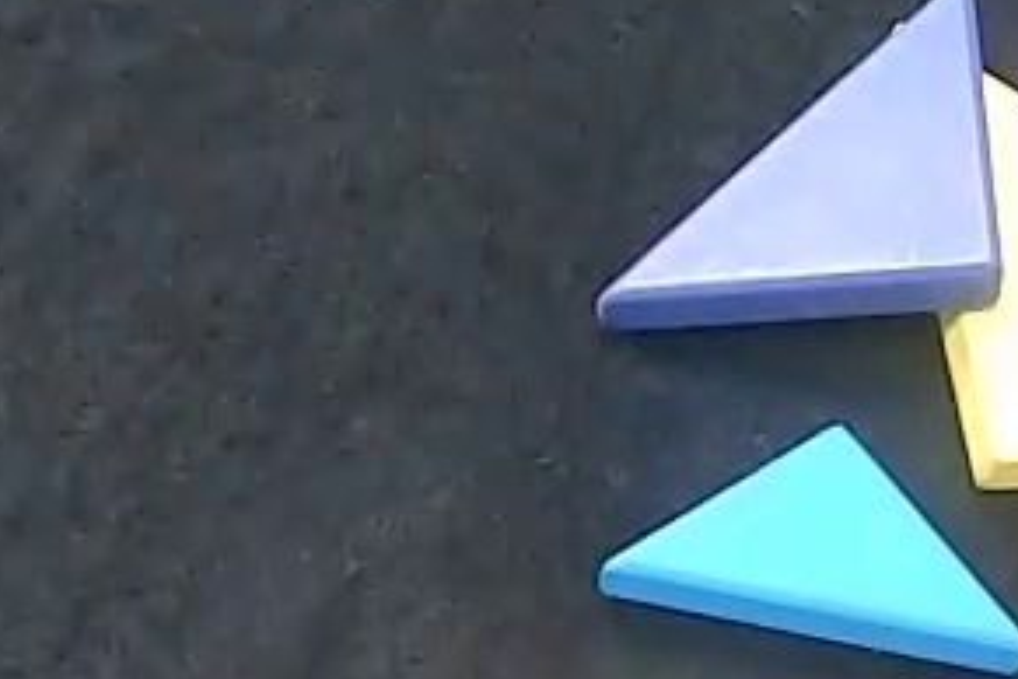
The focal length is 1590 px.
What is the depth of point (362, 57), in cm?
22.5
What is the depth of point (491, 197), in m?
0.214
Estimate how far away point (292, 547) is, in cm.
19.1
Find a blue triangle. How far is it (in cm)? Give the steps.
Position in the image: (809, 547)
Endpoints: (811, 633), (850, 434)
Span in the image = √((850 - 811)² + (633 - 434)²) = 203 px
Actual span ≈ 2.4 cm
Distance = focal length · actual span / span in the image = 1590 · 2.4 / 203 = 18.8 cm
